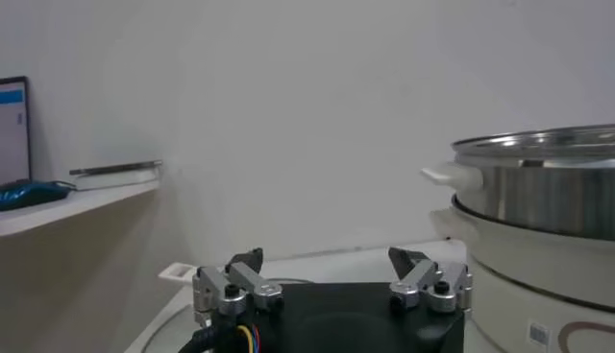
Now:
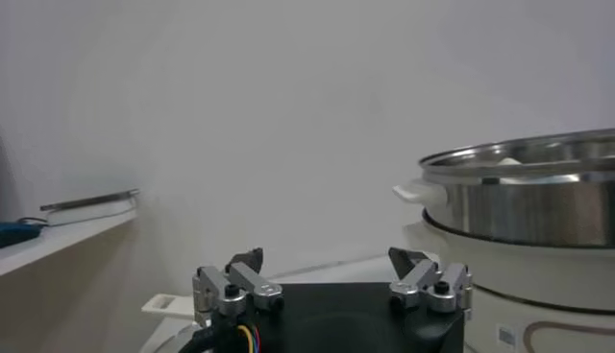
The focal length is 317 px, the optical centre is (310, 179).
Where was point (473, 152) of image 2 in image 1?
[513, 140]
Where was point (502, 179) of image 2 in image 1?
[546, 162]
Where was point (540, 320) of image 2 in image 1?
[579, 320]
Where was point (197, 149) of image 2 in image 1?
[221, 122]
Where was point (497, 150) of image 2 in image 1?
[540, 138]
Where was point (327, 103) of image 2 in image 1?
[356, 82]
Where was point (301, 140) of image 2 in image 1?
[326, 119]
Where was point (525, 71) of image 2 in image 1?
[576, 56]
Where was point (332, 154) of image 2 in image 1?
[357, 136]
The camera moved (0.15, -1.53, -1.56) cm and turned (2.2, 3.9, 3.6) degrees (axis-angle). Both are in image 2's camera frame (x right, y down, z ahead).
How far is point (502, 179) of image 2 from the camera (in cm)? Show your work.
Match in image 1: (546, 162)
Lens distortion: small
Without the rotation = (546, 162) rotated by (-2.2, -3.9, -3.6) degrees = (513, 161)
Shift in y = 161 - 179 = -18 px
Pixels from centre = 161 - 179 = -18 px
Depth = (focal length · move down - pixels from centre · move ahead) / shift = (317 · (-1.53) - (-18) · (-1.56)) / (-18) = (-485.01 - 28.08) / (-18) = -513.09 / (-18) = 28.5 cm
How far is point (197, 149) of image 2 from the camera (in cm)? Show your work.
Match in image 1: (221, 122)
Lens distortion: small
Without the rotation = (221, 122) rotated by (-2.2, -3.9, -3.6) degrees = (195, 140)
Shift in y = 140 - 149 = -9 px, too small to triangulate
Depth ≈ 66.0 cm
